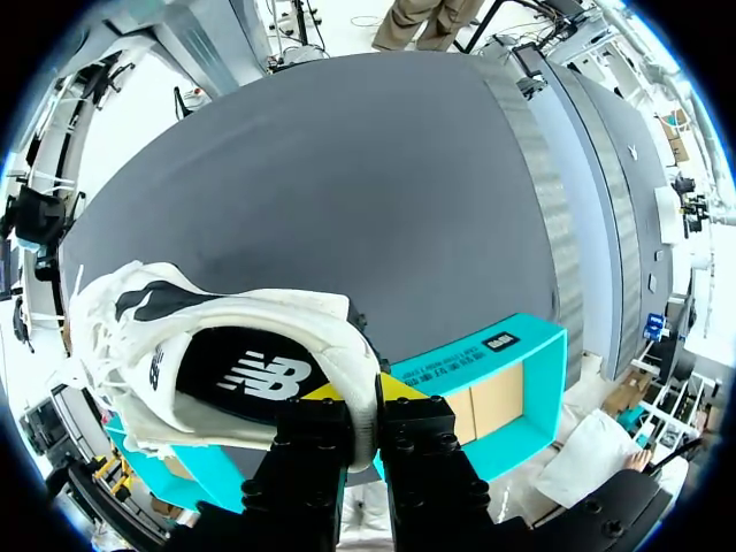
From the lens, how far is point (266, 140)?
1.223 ft

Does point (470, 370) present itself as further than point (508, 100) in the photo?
No

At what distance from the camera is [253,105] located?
0.36 metres

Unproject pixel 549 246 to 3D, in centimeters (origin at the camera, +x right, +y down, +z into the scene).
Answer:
(41.3, -7.9, 43.1)

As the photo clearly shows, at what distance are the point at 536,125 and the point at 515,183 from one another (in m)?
0.22

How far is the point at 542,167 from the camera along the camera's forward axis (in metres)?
0.42

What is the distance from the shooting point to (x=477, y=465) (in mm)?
379

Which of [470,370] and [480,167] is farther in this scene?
[480,167]

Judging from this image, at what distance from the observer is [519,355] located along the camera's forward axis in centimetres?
30.0

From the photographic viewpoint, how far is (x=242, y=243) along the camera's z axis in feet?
1.28

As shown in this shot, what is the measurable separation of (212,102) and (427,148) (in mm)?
487

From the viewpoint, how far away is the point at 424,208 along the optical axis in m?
0.41

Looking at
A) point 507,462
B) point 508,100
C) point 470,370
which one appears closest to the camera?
point 470,370

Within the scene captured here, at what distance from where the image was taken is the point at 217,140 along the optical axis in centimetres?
36.3

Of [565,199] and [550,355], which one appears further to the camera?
[565,199]

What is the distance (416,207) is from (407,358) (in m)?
0.27

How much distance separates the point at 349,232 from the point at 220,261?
24.4cm

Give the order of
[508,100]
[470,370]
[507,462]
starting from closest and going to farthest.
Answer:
[470,370]
[507,462]
[508,100]

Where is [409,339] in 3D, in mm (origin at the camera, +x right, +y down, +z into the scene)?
(79, 105, 425)

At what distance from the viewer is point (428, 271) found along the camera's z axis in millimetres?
416

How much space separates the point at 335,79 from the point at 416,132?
0.683 ft

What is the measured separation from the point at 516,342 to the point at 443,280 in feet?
0.56

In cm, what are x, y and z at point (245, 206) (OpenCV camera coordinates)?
(-21.7, -13.5, 38.3)
